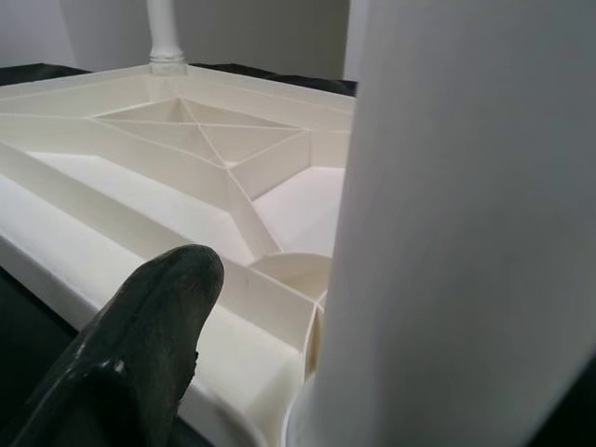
> How far is pixel [134, 86] from me, looking through this camera, in mm?
461
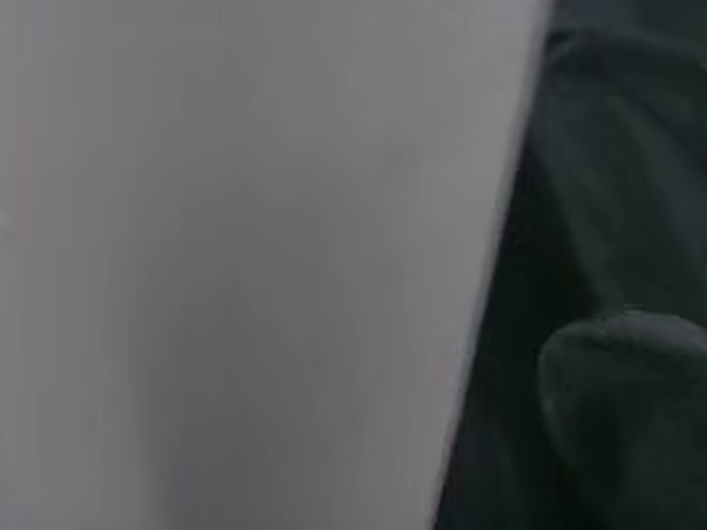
> How far is pixel [90, 466] from me, looking through this camera, in mm?
56
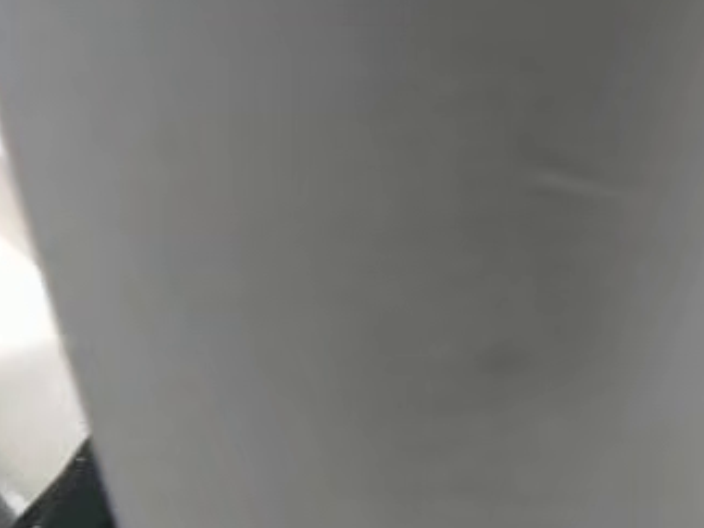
> How far is pixel [392, 133] from me, looking through this camera, in mm?
48
